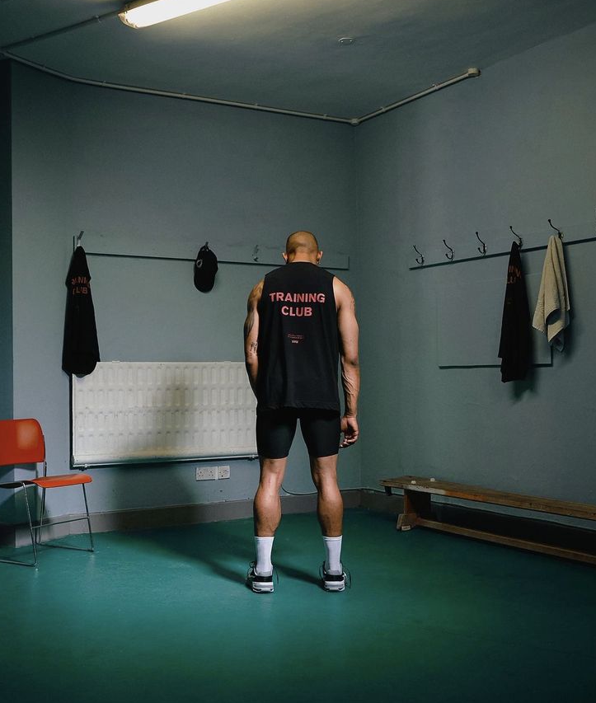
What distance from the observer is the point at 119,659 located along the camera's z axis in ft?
9.54

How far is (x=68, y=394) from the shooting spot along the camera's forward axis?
530cm

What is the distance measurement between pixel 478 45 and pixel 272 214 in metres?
1.97

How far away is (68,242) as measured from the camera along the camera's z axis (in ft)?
17.5

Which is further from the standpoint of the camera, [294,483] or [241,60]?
[294,483]

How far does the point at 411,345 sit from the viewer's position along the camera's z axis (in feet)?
19.3

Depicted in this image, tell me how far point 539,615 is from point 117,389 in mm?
3143

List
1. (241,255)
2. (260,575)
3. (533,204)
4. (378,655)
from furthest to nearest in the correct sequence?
1. (241,255)
2. (533,204)
3. (260,575)
4. (378,655)

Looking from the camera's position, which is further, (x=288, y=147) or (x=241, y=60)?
(x=288, y=147)

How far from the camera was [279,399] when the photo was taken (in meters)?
3.71

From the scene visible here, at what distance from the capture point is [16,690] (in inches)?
103

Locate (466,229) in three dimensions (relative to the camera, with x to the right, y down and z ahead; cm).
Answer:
(116, -84, 543)

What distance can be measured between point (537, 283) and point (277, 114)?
2519 millimetres

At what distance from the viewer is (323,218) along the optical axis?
20.8ft

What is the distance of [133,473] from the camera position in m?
5.52

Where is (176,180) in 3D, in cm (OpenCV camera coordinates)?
(-88, -125, 575)

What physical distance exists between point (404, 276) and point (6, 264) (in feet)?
9.27

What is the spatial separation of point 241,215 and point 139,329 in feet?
3.89

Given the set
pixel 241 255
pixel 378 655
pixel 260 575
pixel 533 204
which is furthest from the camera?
pixel 241 255

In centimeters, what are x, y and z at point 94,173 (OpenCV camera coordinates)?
(-140, -123, 546)

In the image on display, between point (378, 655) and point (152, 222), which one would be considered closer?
point (378, 655)

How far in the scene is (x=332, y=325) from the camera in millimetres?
3817

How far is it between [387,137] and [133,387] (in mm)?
2727
